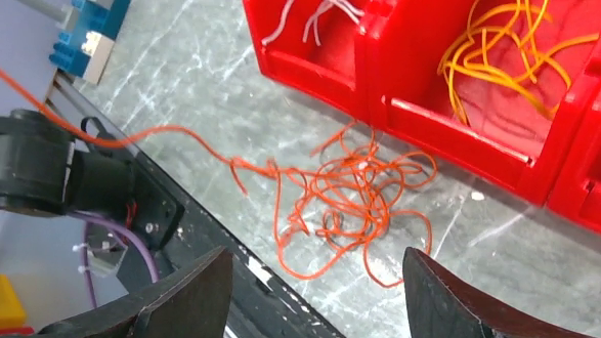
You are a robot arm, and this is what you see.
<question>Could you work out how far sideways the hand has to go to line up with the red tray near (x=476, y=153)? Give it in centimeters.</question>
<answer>right: 8.6 cm</answer>
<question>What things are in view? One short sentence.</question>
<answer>There are red bins, tangled orange cord, yellow and whitish cords, a purple cord, a blue object and black gripper parts.</answer>
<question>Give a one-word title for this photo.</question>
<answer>Tangle</answer>
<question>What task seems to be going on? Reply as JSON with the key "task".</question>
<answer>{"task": "sorting cords into bins by colour"}</answer>
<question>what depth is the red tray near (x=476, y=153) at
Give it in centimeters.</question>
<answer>22.4 cm</answer>
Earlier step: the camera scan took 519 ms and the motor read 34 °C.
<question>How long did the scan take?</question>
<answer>519 ms</answer>
